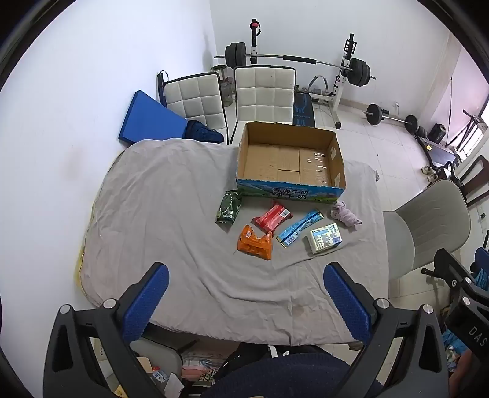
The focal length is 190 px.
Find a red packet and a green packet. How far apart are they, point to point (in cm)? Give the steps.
Red packet: at (271, 216), depth ≈ 56.4 cm
Green packet: at (227, 208), depth ≈ 56.2 cm
Difference in the image plane ≈ 13.5 cm
Depth difference = 56.4 - 56.2 = 0.2 cm
Distance = √(difference in the image plane² + depth difference²) = √(13.5² + 0.2²) = 13.5 cm
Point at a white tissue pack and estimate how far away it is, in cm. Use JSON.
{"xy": [325, 238], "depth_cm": 50.5}
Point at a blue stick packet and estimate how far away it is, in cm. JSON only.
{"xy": [301, 228], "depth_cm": 55.9}
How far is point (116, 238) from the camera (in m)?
0.566
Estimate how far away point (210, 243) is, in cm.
55.8
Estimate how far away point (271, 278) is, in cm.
50.3
